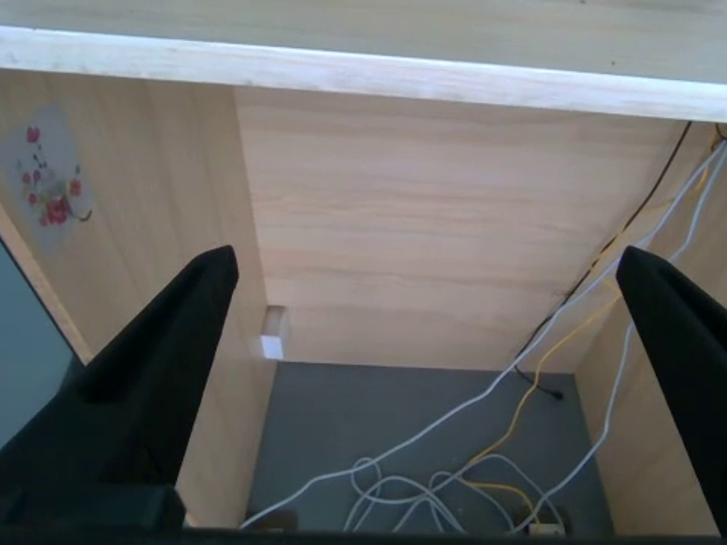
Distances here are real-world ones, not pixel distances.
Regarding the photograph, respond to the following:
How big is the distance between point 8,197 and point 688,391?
35.7cm

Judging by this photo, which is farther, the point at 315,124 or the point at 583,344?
the point at 583,344

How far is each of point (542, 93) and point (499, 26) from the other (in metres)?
0.04

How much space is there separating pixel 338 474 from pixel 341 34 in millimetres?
947

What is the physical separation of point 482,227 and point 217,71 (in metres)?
0.69

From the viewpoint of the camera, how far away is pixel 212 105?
2.091 ft

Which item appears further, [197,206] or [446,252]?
[446,252]

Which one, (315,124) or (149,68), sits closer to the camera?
(149,68)

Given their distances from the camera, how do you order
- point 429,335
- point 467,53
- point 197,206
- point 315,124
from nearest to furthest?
1. point 467,53
2. point 197,206
3. point 315,124
4. point 429,335

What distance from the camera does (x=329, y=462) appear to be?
1034 millimetres

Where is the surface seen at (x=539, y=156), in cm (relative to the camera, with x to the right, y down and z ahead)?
(27.3, -17.8, 77.4)

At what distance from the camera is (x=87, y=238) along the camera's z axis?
0.39 metres

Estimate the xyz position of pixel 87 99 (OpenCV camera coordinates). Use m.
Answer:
(-0.201, -0.126, 0.382)

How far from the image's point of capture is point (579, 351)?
1.12m

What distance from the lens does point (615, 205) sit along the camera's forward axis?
834 millimetres

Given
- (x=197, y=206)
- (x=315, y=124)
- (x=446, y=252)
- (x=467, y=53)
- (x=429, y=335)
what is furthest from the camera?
(x=429, y=335)

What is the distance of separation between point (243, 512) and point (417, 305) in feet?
1.70

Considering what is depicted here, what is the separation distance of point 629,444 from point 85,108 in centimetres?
101.4

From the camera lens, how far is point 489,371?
1166 millimetres

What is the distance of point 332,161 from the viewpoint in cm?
78.6

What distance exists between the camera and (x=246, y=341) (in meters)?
0.89

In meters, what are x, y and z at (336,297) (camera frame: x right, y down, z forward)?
(-0.054, 0.054, 1.015)

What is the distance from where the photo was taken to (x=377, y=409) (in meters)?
1.10
